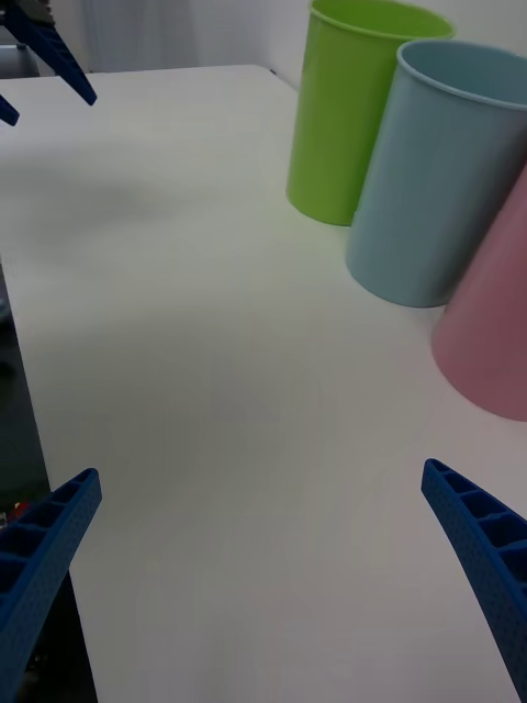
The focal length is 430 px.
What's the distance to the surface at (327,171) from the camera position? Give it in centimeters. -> I'd say 53.9 centimeters.
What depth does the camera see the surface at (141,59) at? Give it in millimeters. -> The depth is 1722 millimeters.
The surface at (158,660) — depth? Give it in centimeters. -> Approximately 26.7 centimeters.
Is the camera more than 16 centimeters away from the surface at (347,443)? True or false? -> True
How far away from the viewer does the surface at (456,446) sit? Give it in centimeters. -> About 38.8 centimeters.
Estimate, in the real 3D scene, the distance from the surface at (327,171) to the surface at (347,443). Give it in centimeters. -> It comes to 34.6 centimeters.
